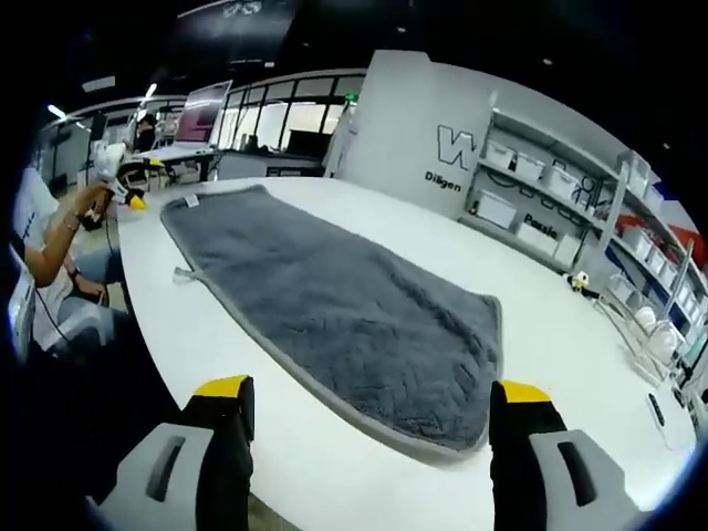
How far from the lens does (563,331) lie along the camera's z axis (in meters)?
0.373

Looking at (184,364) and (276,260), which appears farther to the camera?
(276,260)

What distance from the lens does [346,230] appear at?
0.513 metres

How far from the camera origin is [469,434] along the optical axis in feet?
0.496

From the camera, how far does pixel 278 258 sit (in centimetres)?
33.1

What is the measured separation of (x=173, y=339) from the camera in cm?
16.0

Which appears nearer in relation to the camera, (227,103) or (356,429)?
(356,429)

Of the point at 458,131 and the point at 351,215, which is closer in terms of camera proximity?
the point at 351,215

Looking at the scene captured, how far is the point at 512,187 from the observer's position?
7.108ft

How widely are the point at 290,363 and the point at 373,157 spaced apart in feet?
9.860

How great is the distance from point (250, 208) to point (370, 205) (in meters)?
0.481

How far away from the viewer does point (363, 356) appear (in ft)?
0.698

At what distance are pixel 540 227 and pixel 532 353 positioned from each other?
8.655 ft

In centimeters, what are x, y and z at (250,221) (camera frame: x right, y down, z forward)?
(-23.8, -11.0, 42.5)

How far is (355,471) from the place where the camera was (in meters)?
0.118

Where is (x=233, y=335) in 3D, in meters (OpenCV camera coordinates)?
(-0.129, 0.058, 0.195)

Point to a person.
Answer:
(49, 249)

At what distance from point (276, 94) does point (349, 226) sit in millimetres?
5424
